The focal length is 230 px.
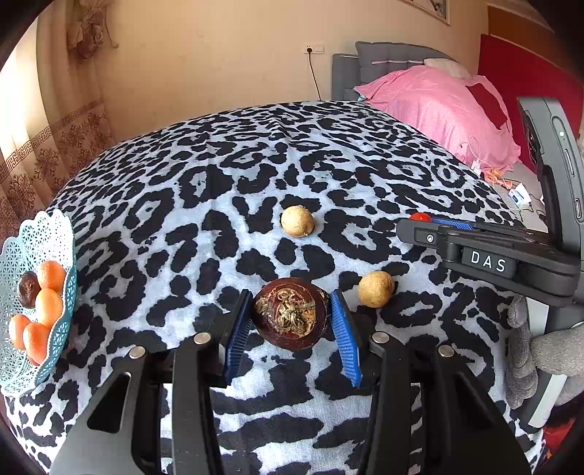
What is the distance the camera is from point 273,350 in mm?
133

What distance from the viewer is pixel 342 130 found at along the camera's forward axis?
1.142 ft

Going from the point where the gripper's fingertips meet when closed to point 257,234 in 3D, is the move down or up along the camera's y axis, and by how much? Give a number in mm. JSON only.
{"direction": "up", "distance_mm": 39}

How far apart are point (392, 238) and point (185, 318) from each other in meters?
0.189

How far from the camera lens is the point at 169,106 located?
1178 mm

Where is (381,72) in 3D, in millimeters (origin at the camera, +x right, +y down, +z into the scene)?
(694, -1264, 1252)

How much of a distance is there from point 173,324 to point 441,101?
1382 millimetres

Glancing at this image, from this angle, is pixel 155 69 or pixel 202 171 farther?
pixel 155 69

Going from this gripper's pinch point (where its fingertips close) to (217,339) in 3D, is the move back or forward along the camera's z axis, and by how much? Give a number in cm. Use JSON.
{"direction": "back", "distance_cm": 5.6}

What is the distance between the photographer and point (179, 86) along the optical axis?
110.9 cm

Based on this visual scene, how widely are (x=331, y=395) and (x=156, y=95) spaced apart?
1.704 metres

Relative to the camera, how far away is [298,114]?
0.417m

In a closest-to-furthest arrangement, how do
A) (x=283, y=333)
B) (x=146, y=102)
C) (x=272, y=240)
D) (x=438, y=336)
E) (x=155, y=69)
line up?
1. (x=283, y=333)
2. (x=438, y=336)
3. (x=272, y=240)
4. (x=155, y=69)
5. (x=146, y=102)

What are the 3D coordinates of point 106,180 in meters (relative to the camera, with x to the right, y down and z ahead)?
(-0.308, -0.100, 0.275)

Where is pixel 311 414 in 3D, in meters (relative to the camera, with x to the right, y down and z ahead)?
(0.013, 0.104, 0.104)

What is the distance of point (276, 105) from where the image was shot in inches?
17.64

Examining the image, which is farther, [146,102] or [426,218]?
[146,102]

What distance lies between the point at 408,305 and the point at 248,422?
14.1cm

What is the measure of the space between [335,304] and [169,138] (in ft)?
1.355

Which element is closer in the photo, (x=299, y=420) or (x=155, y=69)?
(x=299, y=420)

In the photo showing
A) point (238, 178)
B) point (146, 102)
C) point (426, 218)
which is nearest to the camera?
point (426, 218)

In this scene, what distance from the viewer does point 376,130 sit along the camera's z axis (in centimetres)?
35.8

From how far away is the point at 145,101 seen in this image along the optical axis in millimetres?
1069

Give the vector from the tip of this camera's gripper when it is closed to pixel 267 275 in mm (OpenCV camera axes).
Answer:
(-17, -7, 43)

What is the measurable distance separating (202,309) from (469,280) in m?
0.236

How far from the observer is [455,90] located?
85.5cm

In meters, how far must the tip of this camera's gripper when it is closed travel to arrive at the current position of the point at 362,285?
0.054
